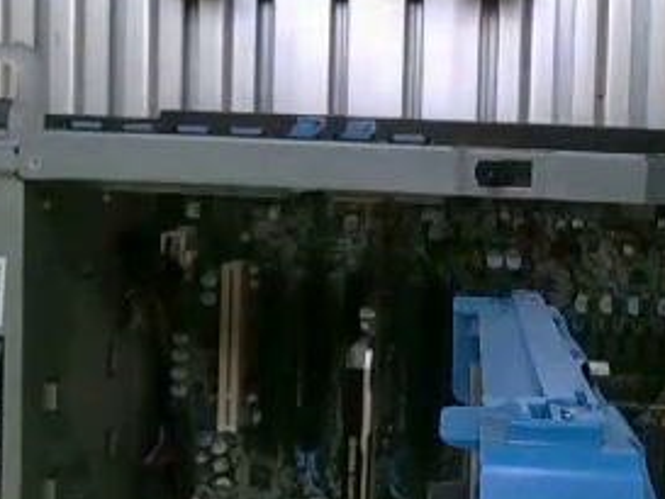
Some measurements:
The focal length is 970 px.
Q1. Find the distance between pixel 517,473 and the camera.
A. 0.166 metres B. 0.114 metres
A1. B. 0.114 metres

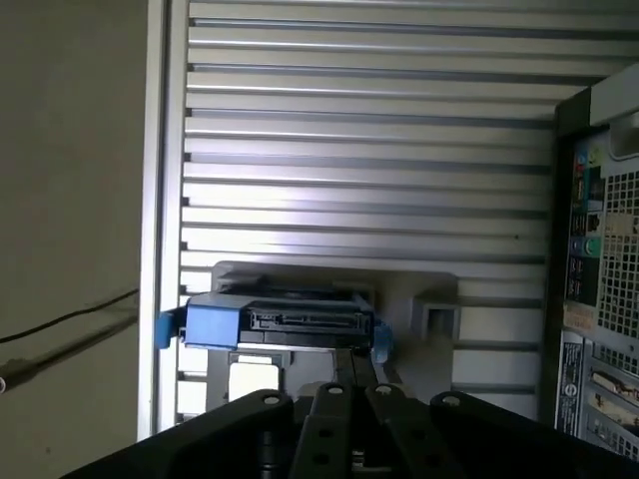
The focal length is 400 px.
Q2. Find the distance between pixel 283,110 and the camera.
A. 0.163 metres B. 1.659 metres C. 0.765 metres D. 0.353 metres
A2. D. 0.353 metres

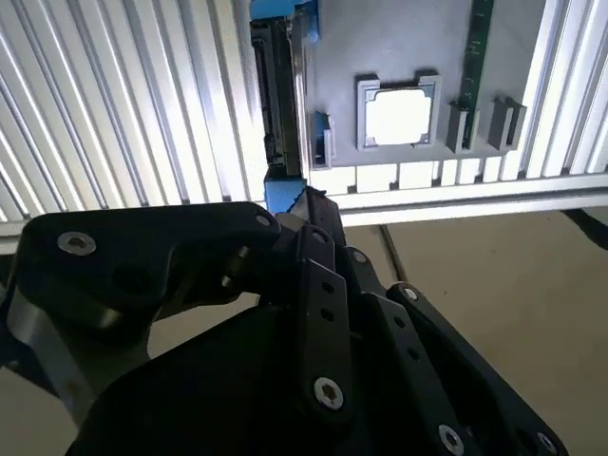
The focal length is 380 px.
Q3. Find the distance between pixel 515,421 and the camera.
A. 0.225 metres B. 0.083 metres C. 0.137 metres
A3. B. 0.083 metres

